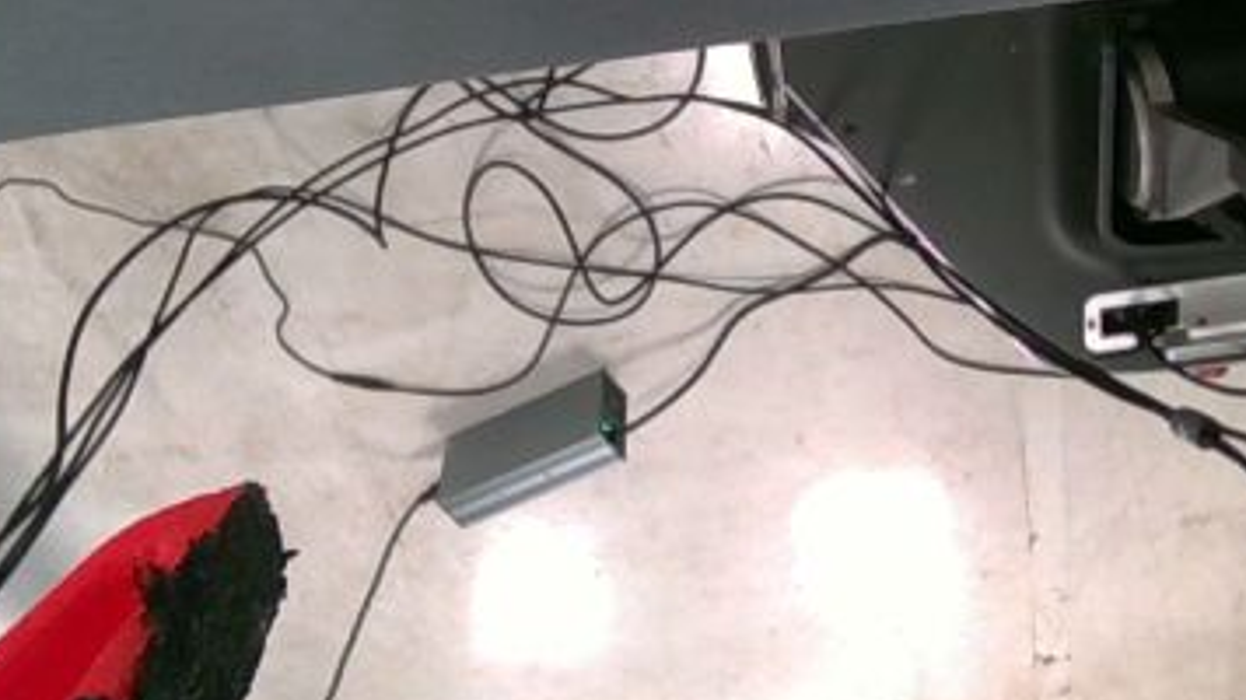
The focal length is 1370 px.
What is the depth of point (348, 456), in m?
1.48
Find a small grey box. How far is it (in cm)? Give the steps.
Pixel: (551, 439)
Opposite edges: (437, 490), (623, 407)
Apparent size = √((623 - 437)² + (490 - 407)²) = 204 px
True size ≈ 21.4 cm
Depth = focal length × true size / apparent size = 1370 × 21.4 / 204 = 143.7 cm
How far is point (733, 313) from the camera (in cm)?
138.5
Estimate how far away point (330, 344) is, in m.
1.38
